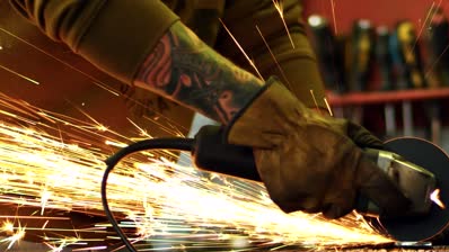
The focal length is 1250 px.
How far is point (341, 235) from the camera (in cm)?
183.4
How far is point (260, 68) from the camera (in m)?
2.062
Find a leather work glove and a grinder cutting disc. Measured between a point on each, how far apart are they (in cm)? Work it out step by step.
Leather work glove: at (311, 158), depth ≈ 143.7 cm
Grinder cutting disc: at (443, 183), depth ≈ 157.4 cm
Difference in the image plane ≈ 17.5 cm
Depth difference = 157.4 − 143.7 = 13.7 cm
Total distance = √(difference in the image plane² + depth difference²) = √(17.5² + 13.7²) = 22.2 cm
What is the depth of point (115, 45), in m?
1.492
